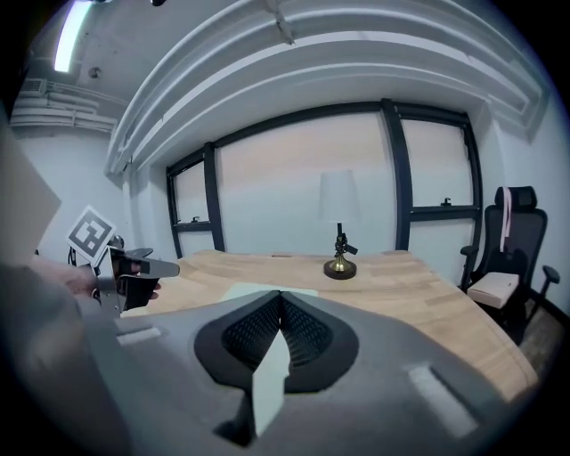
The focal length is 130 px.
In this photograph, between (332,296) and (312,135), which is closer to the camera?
(332,296)

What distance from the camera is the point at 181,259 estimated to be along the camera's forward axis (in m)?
0.75

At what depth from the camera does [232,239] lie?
1.28 metres

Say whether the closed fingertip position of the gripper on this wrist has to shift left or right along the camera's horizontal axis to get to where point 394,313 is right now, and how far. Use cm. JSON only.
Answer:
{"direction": "right", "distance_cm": 27.2}

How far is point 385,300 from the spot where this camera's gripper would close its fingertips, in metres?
0.36

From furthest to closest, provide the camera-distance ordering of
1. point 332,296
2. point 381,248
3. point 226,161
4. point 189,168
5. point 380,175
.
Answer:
point 189,168, point 226,161, point 381,248, point 380,175, point 332,296

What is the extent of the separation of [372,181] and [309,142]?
53.5cm

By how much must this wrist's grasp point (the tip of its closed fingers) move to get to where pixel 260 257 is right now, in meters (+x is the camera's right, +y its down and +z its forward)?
(-0.123, 0.118, 0.611)

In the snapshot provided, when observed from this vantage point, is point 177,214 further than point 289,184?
Yes

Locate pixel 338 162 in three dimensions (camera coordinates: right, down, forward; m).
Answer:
(0.386, -0.453, 0.866)

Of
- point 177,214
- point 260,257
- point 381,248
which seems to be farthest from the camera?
point 177,214

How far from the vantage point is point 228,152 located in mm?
1143

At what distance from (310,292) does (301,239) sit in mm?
728

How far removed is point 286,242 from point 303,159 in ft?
2.17

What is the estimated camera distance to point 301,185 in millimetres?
980

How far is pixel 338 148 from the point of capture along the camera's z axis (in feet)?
2.78

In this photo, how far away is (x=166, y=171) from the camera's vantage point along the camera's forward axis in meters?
1.42

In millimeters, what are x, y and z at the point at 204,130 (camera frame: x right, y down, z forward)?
(-687, -825, 913)

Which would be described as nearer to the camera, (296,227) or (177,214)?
(296,227)

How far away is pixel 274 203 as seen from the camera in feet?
3.52

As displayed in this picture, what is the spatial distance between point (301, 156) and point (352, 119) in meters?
0.48

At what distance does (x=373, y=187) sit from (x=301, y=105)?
0.78 m

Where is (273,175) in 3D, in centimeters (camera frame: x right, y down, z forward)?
(-8.4, -40.4, 103.8)

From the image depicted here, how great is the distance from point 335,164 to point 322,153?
0.12 meters

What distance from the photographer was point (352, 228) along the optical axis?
0.91 m

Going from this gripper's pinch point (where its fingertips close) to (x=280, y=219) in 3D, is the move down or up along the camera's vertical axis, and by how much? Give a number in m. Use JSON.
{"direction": "up", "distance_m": 0.108}

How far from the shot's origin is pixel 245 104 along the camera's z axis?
71.9cm
